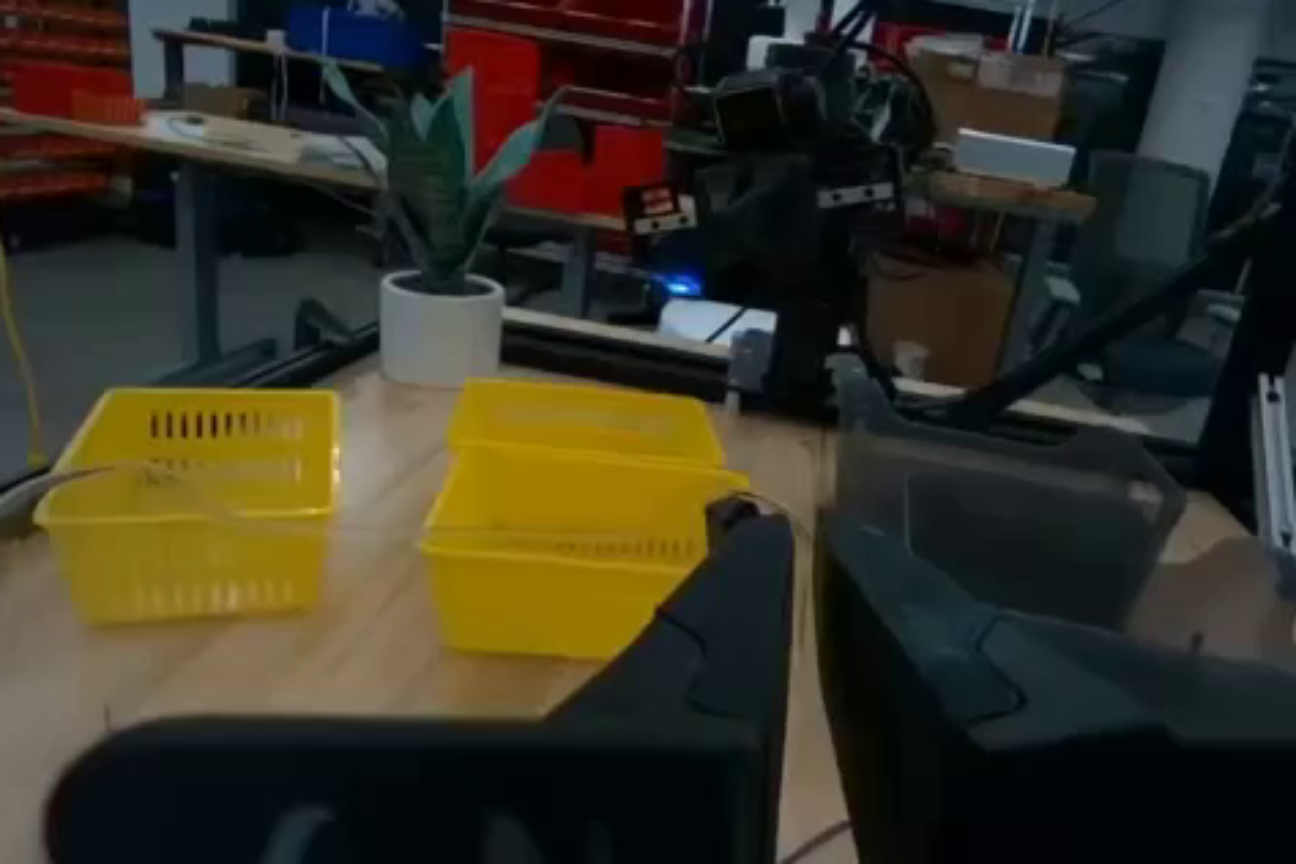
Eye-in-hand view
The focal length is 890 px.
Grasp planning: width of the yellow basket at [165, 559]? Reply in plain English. About 5.2 inches across.
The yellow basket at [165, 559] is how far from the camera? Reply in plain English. Approximately 14.4 inches.
